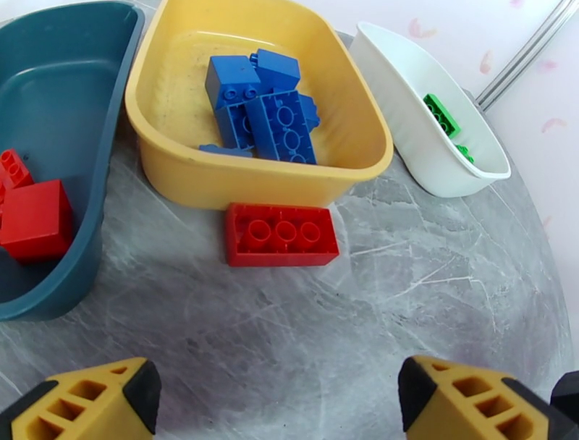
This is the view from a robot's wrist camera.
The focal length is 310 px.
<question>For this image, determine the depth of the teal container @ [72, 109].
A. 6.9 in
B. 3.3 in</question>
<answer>A.</answer>
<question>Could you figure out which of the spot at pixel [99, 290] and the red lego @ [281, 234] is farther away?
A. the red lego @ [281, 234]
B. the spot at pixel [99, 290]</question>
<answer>A.</answer>
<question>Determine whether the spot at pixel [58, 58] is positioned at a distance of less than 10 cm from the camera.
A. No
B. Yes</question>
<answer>A.</answer>
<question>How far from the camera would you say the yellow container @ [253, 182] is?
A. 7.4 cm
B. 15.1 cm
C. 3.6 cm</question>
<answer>B.</answer>
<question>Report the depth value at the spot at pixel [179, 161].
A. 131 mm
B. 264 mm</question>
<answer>A.</answer>
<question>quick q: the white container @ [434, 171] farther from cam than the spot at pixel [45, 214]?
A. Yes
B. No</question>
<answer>A.</answer>
